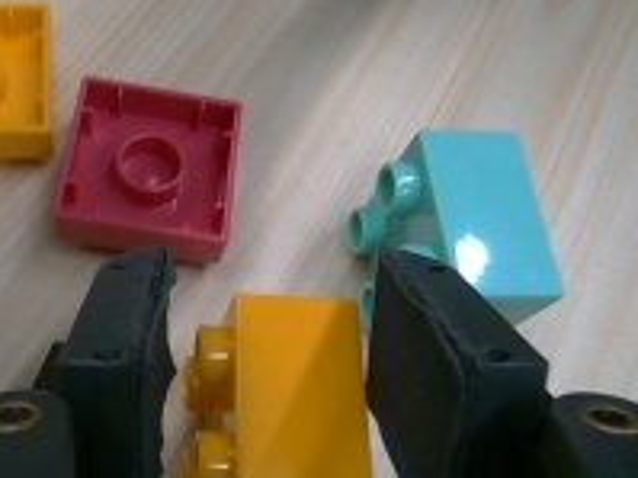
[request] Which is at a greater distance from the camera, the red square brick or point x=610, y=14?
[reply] point x=610, y=14
